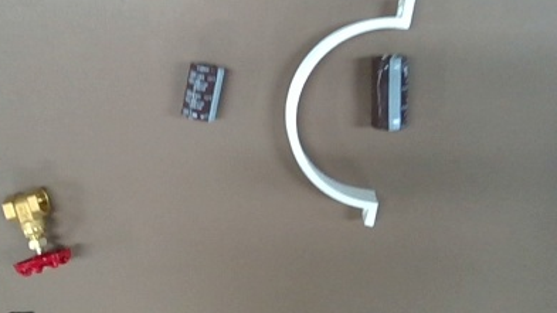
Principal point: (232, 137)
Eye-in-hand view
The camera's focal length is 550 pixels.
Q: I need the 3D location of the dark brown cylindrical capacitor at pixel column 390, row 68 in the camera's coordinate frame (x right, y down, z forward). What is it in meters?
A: (0.129, -0.056, 0.448)
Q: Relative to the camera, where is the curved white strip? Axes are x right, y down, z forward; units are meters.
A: (0.106, 0.052, 0.487)
